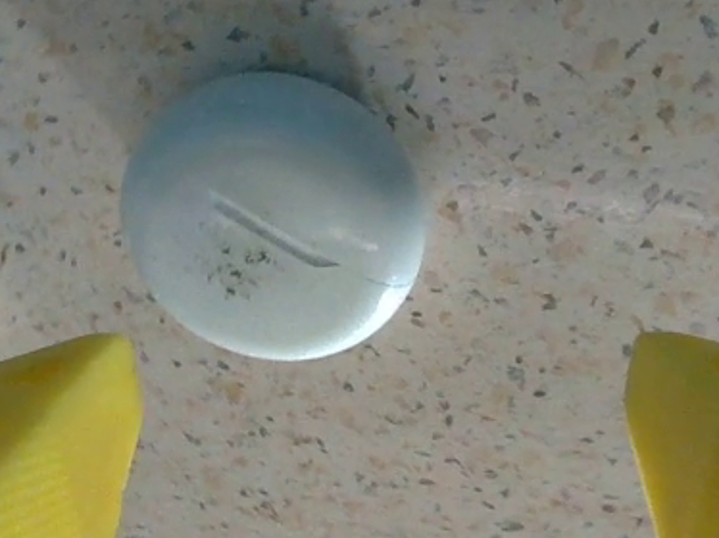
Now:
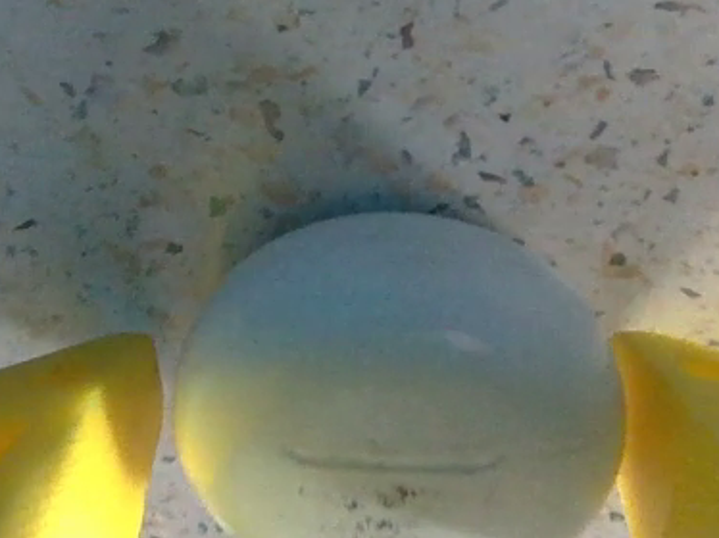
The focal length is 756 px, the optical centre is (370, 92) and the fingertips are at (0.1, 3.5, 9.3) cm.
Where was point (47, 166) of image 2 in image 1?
out of view
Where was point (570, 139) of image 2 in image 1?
[470, 113]
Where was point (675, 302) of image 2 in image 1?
[470, 252]
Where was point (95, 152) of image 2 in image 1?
out of view
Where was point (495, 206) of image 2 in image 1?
[402, 130]
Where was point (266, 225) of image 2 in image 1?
[258, 63]
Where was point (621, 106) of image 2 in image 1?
[509, 110]
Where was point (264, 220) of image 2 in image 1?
[259, 59]
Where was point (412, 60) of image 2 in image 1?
[411, 14]
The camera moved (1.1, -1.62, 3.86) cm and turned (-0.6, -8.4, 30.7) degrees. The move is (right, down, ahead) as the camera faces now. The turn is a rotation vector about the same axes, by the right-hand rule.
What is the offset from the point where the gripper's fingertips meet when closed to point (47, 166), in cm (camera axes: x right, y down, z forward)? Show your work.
In image 1: out of view, so can't triangulate
Depth by eye ~ 8.6 cm
Right of the camera = (x - centre x) * depth / focal length = (47 - 370) * 8.6 / 756 = -3.7 cm
Down from the camera = (y - centre y) * depth / focal length = (166 - 92) * 8.6 / 756 = 0.8 cm
From the fingertips = (right, down, depth) - fingertips = (-3.7, 0.8, 8.6) - (0.1, 3.5, 9.3) = (-3.8, -2.7, -0.7) cm
Between the fingers? no
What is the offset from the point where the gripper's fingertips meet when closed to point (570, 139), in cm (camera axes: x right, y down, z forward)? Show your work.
In image 1: (470, 113)
Lens distortion: small
Without the rotation = (470, 113) rotated by (0.6, 8.4, -30.7) degrees = (575, 21)
Disparity in y = 21 - 139 = -118 px
Pixels from centre = 21 - 92 = -71 px
Depth = (focal length * move down - pixels from centre * move ahead) / disparity = (756 * (-1.62) - (-71) * 3.86) / (-118) = (-1224.72 - (-274.06)) / (-118) = -950.66 / (-118) = 8.1 cm
Right of the camera = (x - centre x) * depth / focal length = (570 - 370) * 8.1 / 756 = 2.1 cm
Down from the camera = (y - centre y) * depth / focal length = (139 - 92) * 8.1 / 756 = 0.5 cm
From the fingertips = (right, down, depth) - fingertips = (2.1, 0.5, 8.1) - (0.1, 3.5, 9.3) = (2.0, -3.0, -1.2) cm
Between the fingers? no
